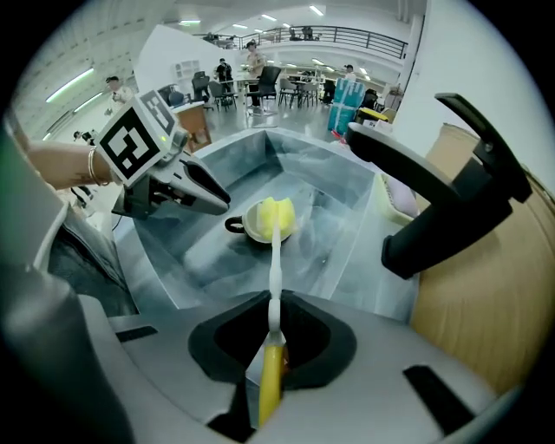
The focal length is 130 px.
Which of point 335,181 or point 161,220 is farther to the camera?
point 335,181

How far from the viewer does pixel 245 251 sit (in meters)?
0.277

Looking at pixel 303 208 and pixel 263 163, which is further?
pixel 263 163

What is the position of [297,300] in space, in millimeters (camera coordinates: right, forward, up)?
(14, 86, -54)

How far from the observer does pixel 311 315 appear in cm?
6.7

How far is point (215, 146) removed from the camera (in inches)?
11.03

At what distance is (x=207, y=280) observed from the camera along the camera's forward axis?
0.773 ft

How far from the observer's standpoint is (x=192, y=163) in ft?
0.546

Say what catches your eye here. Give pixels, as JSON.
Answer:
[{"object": "black tap", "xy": [452, 195]}]

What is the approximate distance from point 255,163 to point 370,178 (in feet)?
1.143

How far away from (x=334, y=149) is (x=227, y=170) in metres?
0.295

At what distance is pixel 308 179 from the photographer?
39.9cm

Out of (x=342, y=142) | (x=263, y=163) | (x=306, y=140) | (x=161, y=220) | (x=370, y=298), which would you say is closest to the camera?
(x=370, y=298)

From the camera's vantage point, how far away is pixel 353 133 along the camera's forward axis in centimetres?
7.3

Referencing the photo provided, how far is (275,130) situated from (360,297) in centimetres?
45.0

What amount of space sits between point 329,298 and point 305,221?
0.230 metres

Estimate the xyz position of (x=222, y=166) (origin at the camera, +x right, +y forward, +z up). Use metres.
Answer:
(-0.144, 0.312, 0.157)

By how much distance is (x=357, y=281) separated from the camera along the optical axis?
0.421 feet
